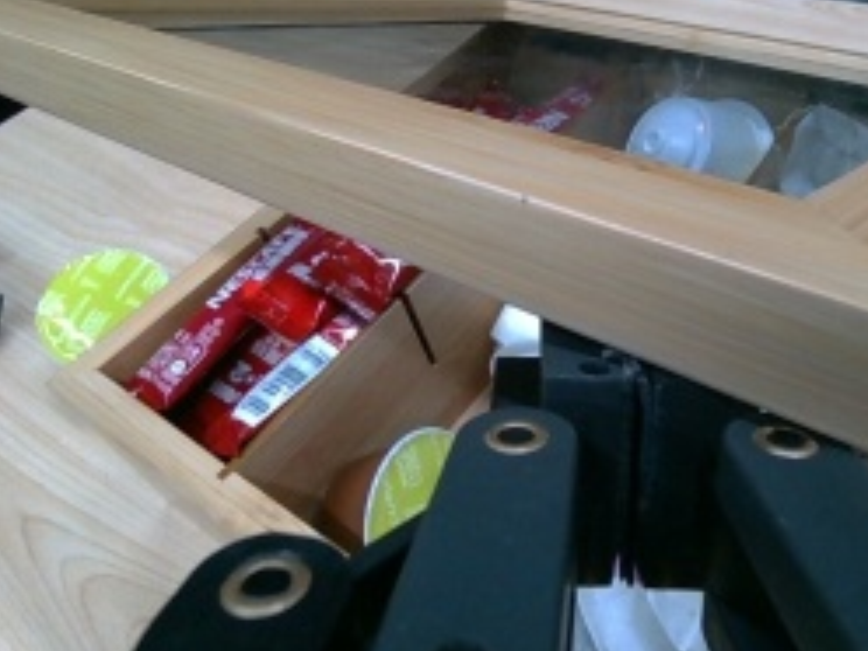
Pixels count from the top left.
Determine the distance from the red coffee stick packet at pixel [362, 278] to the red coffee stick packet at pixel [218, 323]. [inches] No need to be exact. 2 in
